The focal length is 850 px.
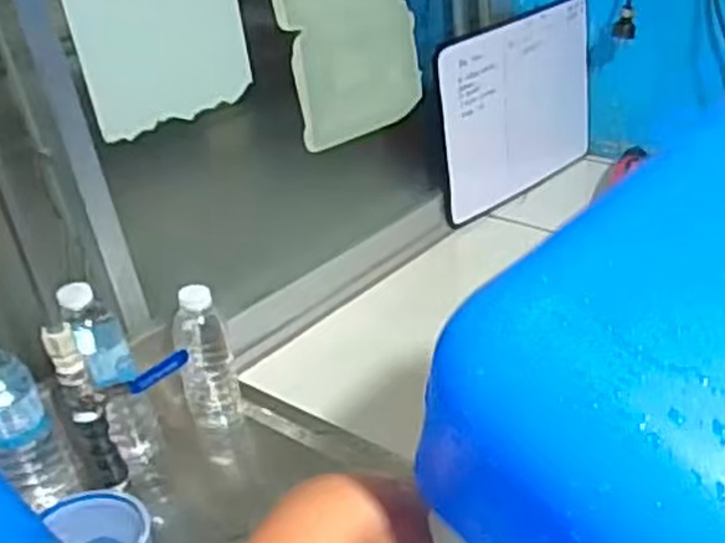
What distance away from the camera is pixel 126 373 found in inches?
35.05

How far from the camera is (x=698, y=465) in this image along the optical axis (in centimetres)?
25.2

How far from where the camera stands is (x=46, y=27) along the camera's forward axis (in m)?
0.886

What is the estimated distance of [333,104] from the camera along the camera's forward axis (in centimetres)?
116.5

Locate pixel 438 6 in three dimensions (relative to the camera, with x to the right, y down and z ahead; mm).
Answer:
(137, -446, 1497)

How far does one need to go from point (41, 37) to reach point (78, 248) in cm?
21.9

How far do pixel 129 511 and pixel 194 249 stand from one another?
360 mm

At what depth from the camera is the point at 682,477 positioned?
0.253 metres

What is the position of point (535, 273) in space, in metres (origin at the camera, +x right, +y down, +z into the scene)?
(0.062, 0.001, 0.297)

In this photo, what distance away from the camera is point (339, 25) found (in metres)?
1.137

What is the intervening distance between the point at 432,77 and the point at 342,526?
3.368 ft

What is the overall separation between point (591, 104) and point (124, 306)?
94.5 centimetres

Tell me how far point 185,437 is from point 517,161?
2.459 ft

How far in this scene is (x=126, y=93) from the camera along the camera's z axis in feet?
3.172

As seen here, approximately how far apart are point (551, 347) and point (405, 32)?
1.022 metres

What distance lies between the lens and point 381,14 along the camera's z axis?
119.2cm

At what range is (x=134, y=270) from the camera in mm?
1002

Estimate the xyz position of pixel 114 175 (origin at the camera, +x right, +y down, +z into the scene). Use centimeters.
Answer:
(-25.9, -9.8, 97.2)
